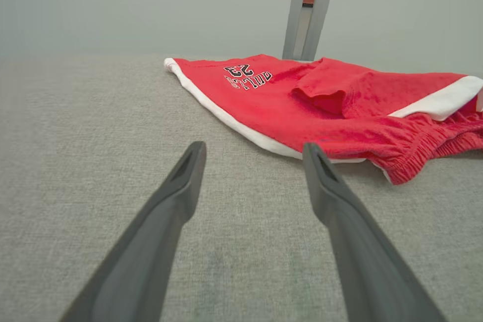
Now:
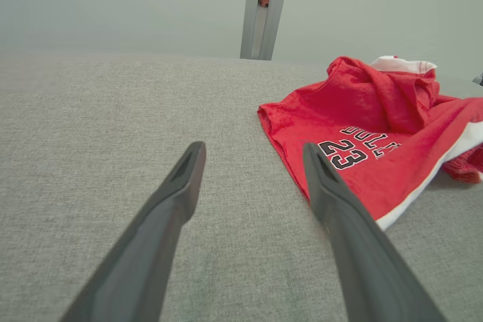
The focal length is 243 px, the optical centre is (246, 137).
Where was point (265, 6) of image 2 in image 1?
[310, 6]
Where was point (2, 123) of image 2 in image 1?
[79, 118]
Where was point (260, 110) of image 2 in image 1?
moved
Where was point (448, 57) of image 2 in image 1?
out of view
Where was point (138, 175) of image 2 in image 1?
[207, 172]
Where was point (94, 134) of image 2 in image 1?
[162, 131]
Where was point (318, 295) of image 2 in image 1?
hidden
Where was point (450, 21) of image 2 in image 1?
out of view
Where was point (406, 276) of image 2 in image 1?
on the gripper
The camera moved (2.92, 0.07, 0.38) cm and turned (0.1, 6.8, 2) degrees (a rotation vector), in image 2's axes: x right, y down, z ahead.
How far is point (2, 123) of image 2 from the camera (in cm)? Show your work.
Match in image 1: (79, 118)
Lens distortion: too large to triangulate
Depth ≈ 20.5 cm
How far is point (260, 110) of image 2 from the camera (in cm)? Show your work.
Match in image 1: it moved, so can't triangulate
Depth ≈ 25.2 cm
